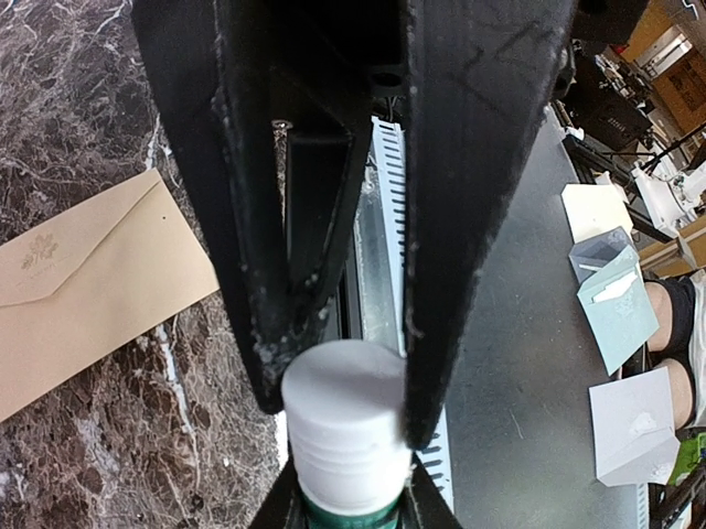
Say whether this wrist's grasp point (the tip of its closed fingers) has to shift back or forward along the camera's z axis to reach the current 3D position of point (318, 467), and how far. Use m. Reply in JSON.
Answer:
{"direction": "back", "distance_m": 0.032}

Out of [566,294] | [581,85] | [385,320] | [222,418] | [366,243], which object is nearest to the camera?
[222,418]

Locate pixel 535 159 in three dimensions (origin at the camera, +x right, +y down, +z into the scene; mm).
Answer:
(289, -162, 507)

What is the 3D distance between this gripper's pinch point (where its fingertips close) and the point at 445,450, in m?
0.21

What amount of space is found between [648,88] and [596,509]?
13.099ft

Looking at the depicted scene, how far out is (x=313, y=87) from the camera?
0.221ft

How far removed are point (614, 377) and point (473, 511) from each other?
281mm

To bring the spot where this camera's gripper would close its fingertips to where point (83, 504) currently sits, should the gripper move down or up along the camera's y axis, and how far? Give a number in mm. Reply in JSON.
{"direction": "down", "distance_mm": 88}

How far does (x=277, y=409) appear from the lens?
6.6 centimetres

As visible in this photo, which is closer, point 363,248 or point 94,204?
point 94,204

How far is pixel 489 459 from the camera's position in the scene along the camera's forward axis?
27.7 centimetres

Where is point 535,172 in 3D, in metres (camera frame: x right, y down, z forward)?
(0.277, -0.136, 0.489)

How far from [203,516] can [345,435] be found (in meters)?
0.20

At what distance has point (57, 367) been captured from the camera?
0.18m

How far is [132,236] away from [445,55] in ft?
0.83

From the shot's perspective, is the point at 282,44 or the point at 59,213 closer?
the point at 282,44

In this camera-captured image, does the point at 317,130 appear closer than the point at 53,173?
Yes

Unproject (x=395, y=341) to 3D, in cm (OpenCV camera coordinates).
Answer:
(4.0, 5.7, 28.7)

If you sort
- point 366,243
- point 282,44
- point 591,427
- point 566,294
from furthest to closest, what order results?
point 566,294
point 591,427
point 366,243
point 282,44

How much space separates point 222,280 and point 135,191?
0.24 meters

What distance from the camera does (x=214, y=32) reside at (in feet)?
0.14

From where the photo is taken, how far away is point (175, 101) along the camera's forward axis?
0.05 meters

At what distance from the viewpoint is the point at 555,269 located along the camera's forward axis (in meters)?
0.41

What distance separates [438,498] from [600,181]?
737 mm

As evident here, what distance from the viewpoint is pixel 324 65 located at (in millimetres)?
72

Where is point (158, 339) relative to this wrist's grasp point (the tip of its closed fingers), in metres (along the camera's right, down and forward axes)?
(-0.121, -0.007, 0.127)

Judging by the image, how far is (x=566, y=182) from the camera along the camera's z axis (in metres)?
0.53
